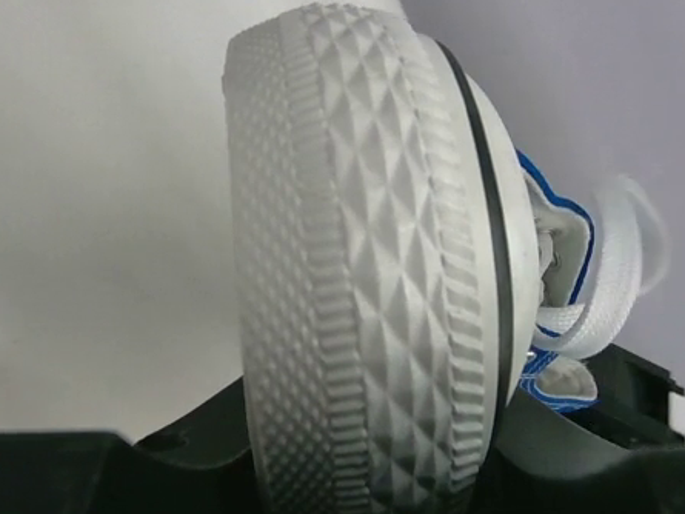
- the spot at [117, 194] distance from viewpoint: 27.8cm
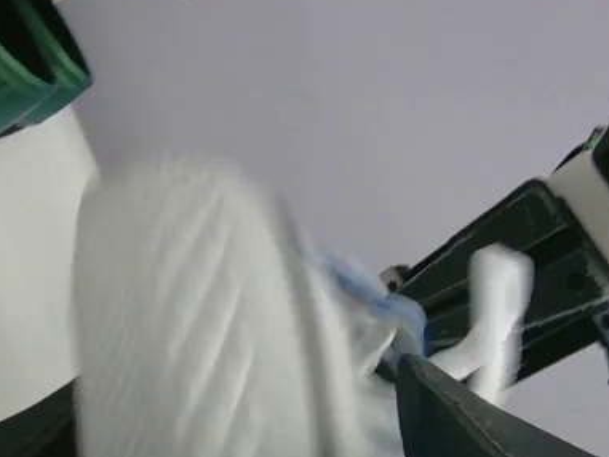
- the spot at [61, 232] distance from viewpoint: 56.0cm
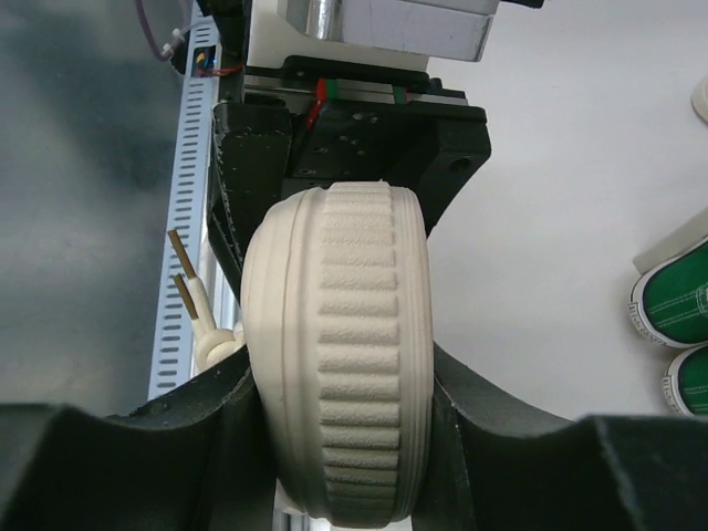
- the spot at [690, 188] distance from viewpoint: 43.4cm
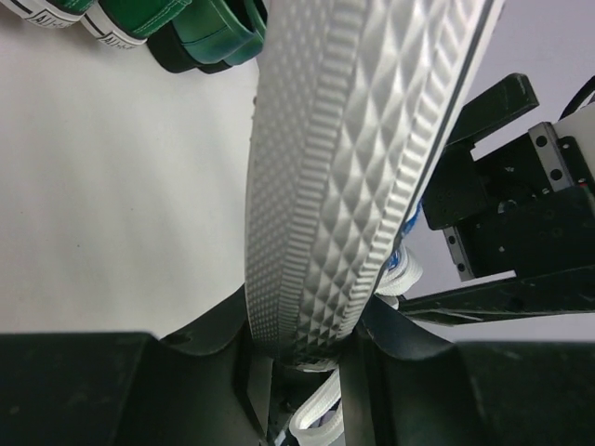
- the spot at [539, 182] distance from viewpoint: 20.6cm
